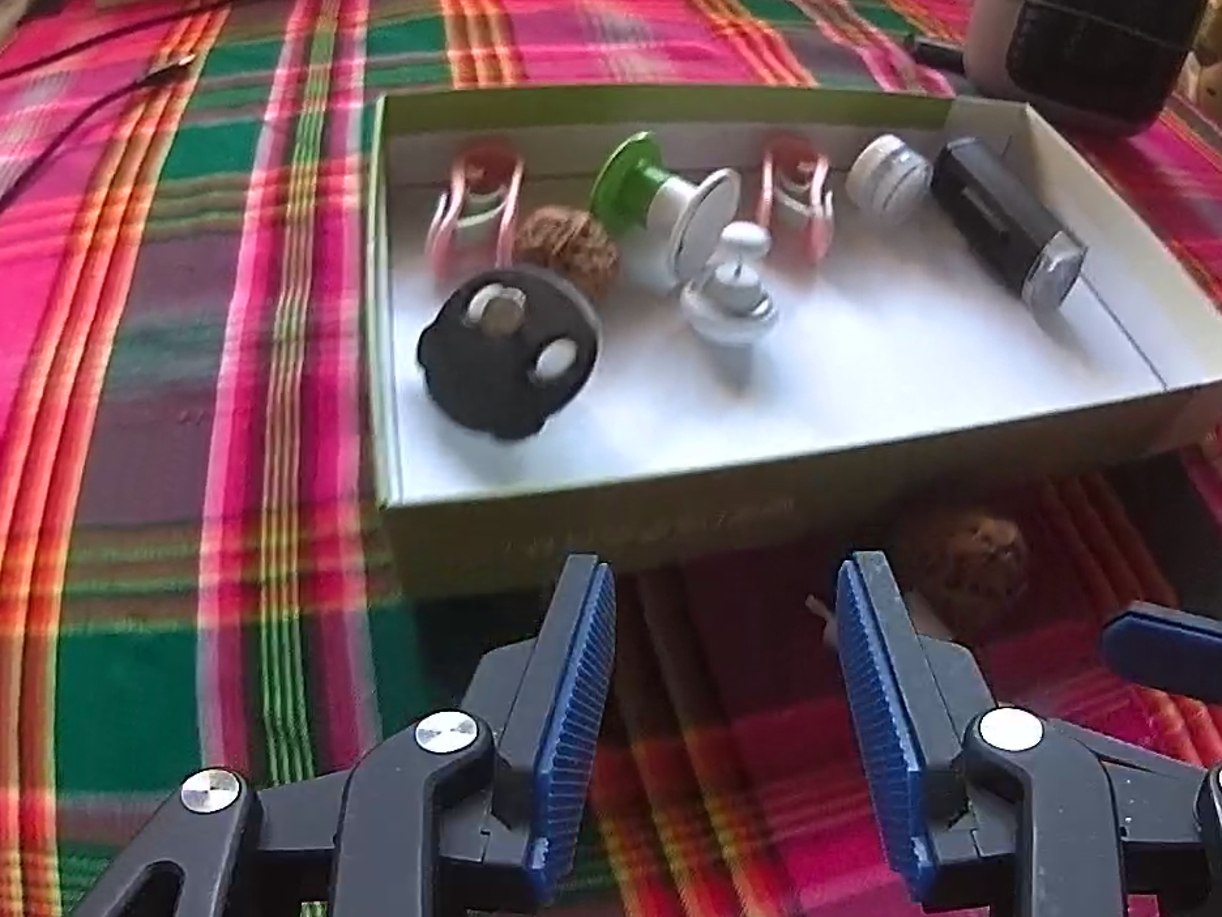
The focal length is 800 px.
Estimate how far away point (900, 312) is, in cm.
24.1
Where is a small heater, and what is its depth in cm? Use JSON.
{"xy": [1096, 1], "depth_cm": 31.9}
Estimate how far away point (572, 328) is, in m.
0.178
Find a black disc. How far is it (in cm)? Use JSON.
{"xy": [507, 352], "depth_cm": 17.5}
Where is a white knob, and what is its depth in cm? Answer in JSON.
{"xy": [735, 298], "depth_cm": 20.7}
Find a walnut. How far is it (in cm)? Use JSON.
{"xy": [565, 246], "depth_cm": 19.9}
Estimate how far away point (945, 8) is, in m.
0.477
